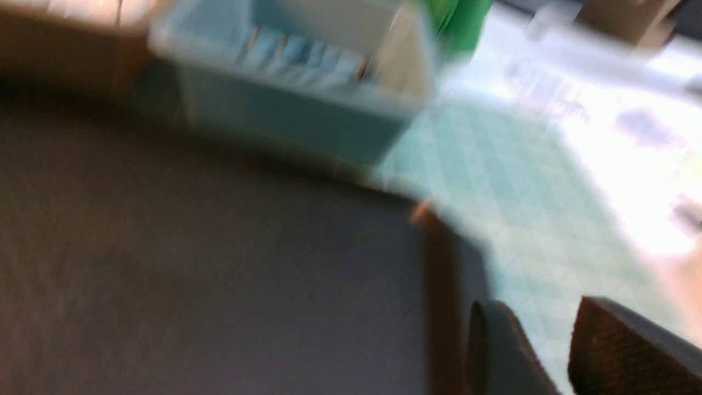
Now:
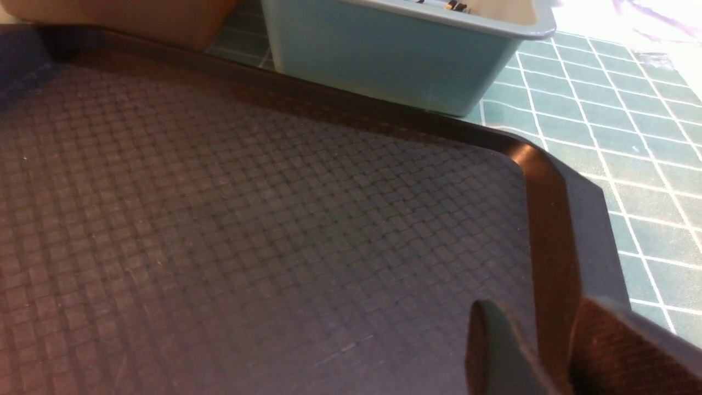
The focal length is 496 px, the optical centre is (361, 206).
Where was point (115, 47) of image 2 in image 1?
[21, 92]
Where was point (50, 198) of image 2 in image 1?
out of view
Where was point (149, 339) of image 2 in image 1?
out of view
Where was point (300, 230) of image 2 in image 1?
[209, 281]
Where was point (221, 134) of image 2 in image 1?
[131, 184]
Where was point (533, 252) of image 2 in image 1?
[427, 301]
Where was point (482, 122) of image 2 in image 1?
[386, 179]
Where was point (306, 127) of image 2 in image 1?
[219, 179]
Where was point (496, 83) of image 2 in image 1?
[399, 144]
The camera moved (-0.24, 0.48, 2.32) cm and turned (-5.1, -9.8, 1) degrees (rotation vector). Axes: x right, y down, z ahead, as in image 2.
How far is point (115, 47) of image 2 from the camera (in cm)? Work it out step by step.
In image 1: (21, 92)
Lens distortion: small
Without the rotation = (21, 92) rotated by (5.1, 9.8, -1) degrees = (126, 62)
Parallax in y = 62 - 47 = 15 px
Pixels from centre = 62 - 206 = -144 px
Depth = (focal length · move down - pixels from centre · move ahead) / parallax = (496 · 0.48 - (-144) · 2.32) / 15 = (238.08 - (-334.08)) / 15 = 572.16 / 15 = 38.1 cm
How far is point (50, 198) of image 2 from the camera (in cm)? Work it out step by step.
In image 1: out of view, so can't triangulate
Estimated depth ≈ 27.1 cm
